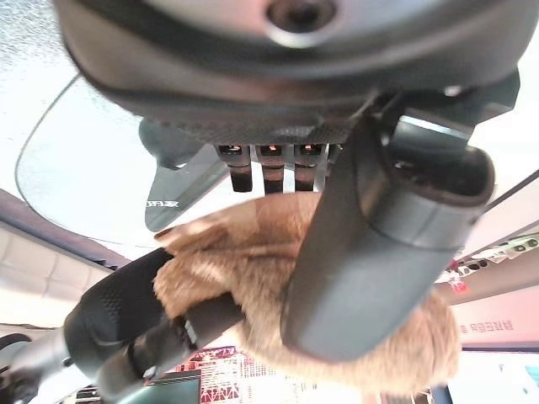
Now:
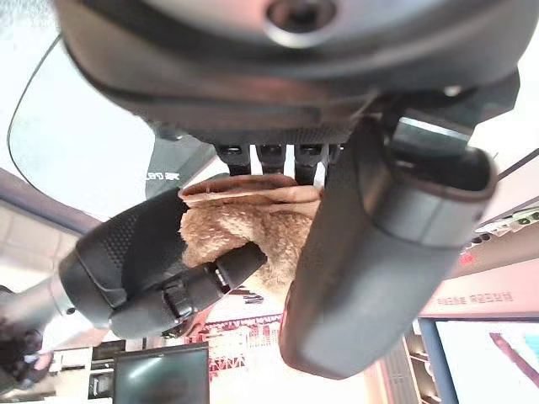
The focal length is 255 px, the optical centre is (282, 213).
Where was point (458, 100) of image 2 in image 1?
on the gripper
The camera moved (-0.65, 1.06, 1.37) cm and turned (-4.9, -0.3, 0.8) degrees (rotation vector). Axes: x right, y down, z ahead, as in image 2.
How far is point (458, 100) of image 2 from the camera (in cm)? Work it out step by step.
Match in image 1: it moves with the camera, so can't triangulate
Estimated depth ≈ 5.5 cm
